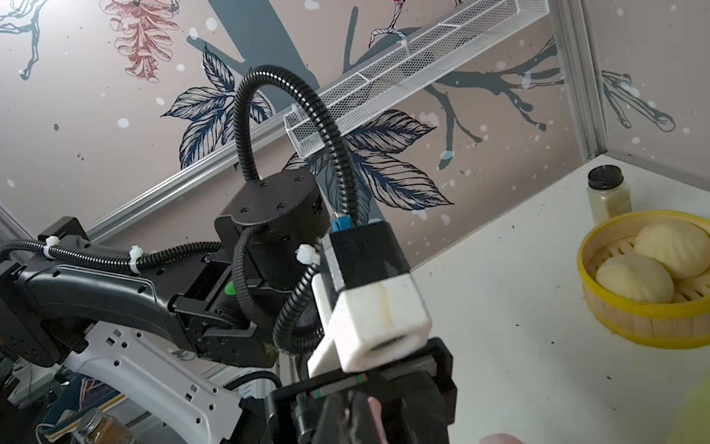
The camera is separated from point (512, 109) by 76.0 cm.
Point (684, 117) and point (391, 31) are 49.4 cm apart.
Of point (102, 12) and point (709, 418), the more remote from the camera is point (102, 12).
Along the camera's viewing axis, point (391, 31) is 64.9 cm out.
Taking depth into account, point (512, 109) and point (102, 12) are 73.3 cm apart.
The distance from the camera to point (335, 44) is 63.6 cm.
